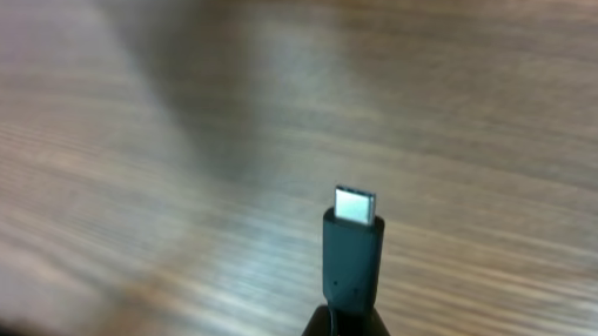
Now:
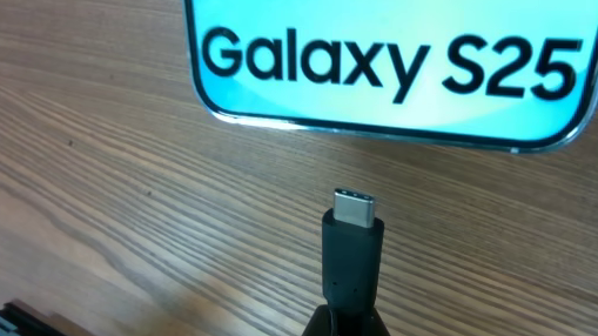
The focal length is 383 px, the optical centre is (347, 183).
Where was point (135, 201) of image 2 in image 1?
[62, 203]
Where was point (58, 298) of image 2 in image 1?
[17, 305]
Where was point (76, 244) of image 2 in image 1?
[20, 252]
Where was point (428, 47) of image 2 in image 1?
moved
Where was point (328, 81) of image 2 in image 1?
moved
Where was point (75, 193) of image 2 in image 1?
[6, 203]
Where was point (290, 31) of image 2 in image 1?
moved
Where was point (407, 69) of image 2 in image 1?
moved
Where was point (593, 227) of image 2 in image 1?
[471, 165]
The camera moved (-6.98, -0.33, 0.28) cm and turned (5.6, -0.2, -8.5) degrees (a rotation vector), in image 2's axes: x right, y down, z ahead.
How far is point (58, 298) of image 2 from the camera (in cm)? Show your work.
In image 1: (17, 305)
Lens distortion: small
Corrected for the turn = (17, 305) rotated by (-5.6, 0.2, 8.5) degrees = (-8, 295)
Parallax in x = -8 - 58 = -66 px
Pixels from centre = -8 - 347 = -355 px
Depth = (focal length * move right - pixels from centre * move ahead) / parallax = (383 * (-6.98) - (-355) * 0.28) / (-66) = (-2673.34 - (-99.4)) / (-66) = -2573.94 / (-66) = 39.0 cm
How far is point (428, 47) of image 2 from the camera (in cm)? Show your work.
In image 1: it moved, so can't triangulate
Depth by eye: about 5.9 cm
